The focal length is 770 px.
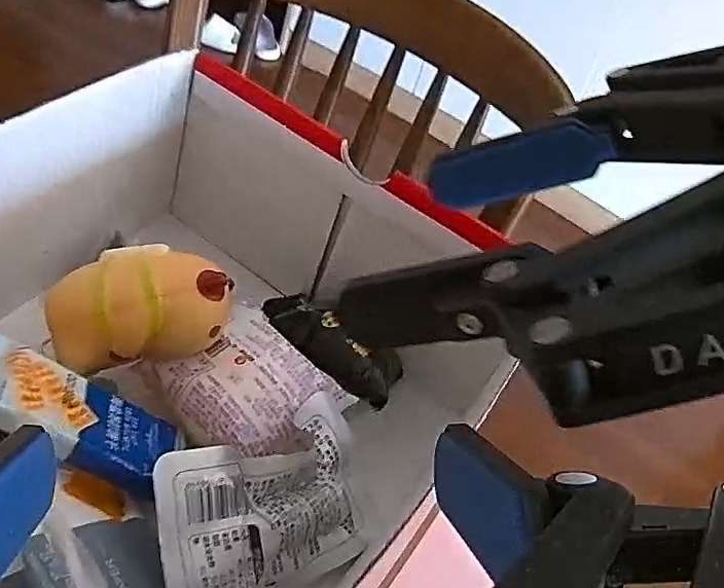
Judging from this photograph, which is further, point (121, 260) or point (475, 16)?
point (475, 16)

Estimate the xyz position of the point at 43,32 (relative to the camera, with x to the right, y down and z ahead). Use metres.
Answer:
(-0.878, -0.735, 1.939)

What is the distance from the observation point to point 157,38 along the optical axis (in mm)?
2066

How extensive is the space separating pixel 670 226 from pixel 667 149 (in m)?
0.07

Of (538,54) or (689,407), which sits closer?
(538,54)

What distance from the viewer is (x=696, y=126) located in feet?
0.61

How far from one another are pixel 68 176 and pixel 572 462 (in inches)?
50.52

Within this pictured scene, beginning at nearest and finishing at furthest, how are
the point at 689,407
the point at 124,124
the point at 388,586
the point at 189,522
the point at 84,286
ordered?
1. the point at 189,522
2. the point at 84,286
3. the point at 388,586
4. the point at 124,124
5. the point at 689,407

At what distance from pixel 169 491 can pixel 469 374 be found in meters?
0.17

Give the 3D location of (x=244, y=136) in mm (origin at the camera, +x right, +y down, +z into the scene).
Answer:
(-56, -76, 365)

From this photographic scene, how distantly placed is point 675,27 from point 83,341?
1.64m

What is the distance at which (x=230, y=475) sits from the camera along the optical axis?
0.871ft

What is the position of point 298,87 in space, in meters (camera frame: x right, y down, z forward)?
(-0.158, -0.535, 1.953)

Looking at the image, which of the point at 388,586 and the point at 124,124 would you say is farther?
the point at 124,124

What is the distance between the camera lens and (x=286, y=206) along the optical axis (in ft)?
1.23

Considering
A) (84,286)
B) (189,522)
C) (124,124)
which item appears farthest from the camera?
(124,124)

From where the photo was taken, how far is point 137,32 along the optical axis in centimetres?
206.5

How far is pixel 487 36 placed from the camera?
2.316ft

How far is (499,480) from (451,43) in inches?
26.62

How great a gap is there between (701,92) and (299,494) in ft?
0.65

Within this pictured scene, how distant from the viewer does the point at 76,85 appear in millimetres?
1806

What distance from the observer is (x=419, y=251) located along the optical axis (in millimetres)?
344

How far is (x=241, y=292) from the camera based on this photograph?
1.313 ft
